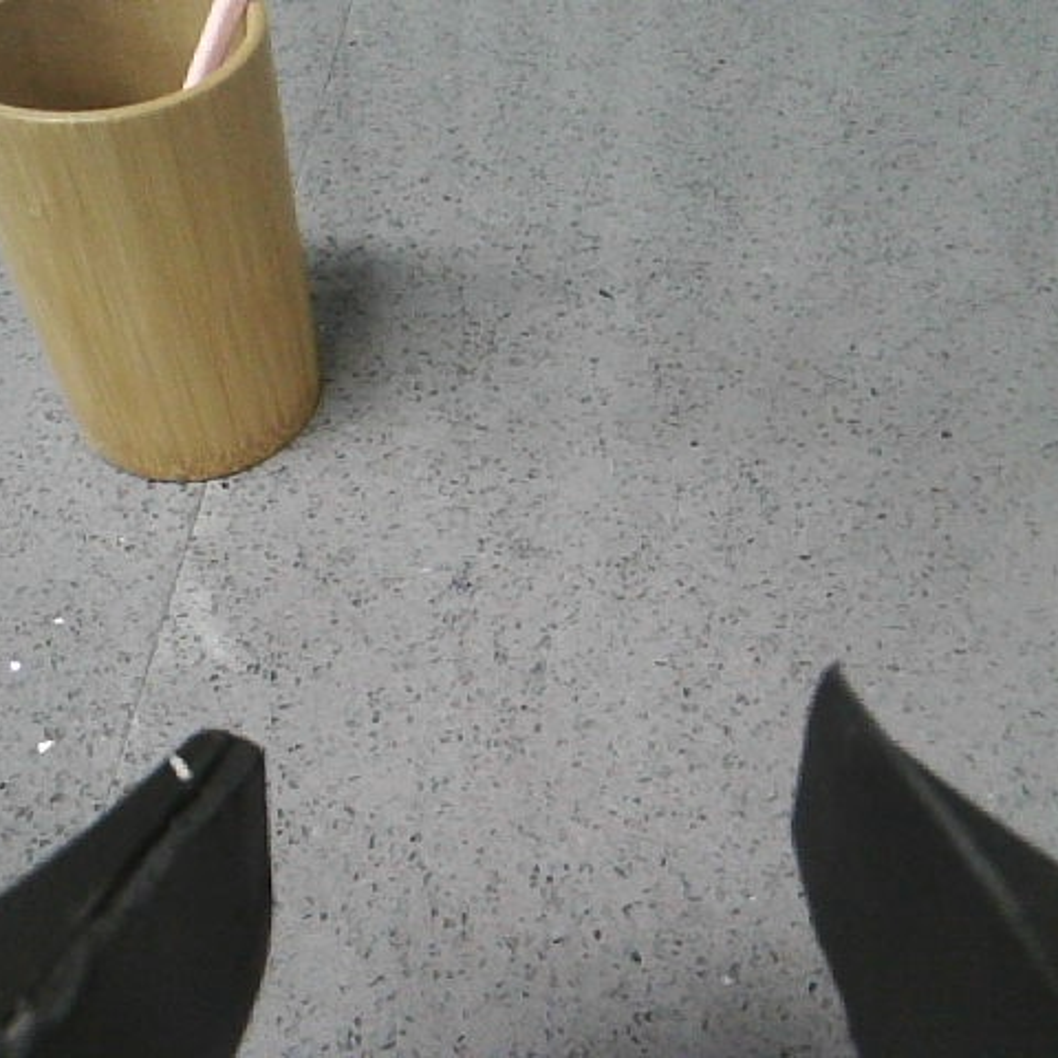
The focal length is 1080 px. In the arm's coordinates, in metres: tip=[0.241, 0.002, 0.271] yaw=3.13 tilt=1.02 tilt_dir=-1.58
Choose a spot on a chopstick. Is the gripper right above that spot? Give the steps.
Chopstick: pixel (219, 36)
Spot straight below the gripper: below the picture
Error right in the picture ≈ -0.072 m
Error up in the picture ≈ 0.210 m
Picture right, in the arm's axes = (cos(yaw), sin(yaw)) = (cos(3.13), sin(3.13)) = (-1.000, 0.012)
Picture up, in the arm's axes = (-sin(yaw), cos(yaw)) = (-0.012, -1.000)
Move = error right × picture right + error up × picture up = -0.072 × (-1.000, 0.012) + 0.210 × (-0.012, -1.000) = (0.069, -0.211) m
Goal = tip + move = (0.241, 0.002) + (0.069, -0.211) = (0.310, -0.209) m
Length of the move = √(0.069² + (-0.211)²) = 0.222 m
Lined up (within 0.02 m)? 0.222 ≥ 0.02, so no
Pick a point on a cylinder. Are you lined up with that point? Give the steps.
Cylinder: pixel (128, 232)
Spot straight below the gripper: below the picture
Error right in the picture ≈ -0.094 m
Error up in the picture ≈ 0.167 m
Picture right, in the arm's axes = (cos(yaw), sin(yaw)) = (cos(3.13), sin(3.13)) = (-1.000, 0.012)
Picture up, in the arm's axes = (-sin(yaw), cos(yaw)) = (-0.012, -1.000)
Move = error right × picture right + error up × picture up = -0.094 × (-1.000, 0.012) + 0.167 × (-0.012, -1.000) = (0.092, -0.168) m
Goal = tip + move = (0.241, 0.002) + (0.092, -0.168) = (0.333, -0.166) m
Length of the move = √(0.092² + (-0.168)²) = 0.192 m
Lined up (within 0.02 m)? 0.192 ≥ 0.02, so no
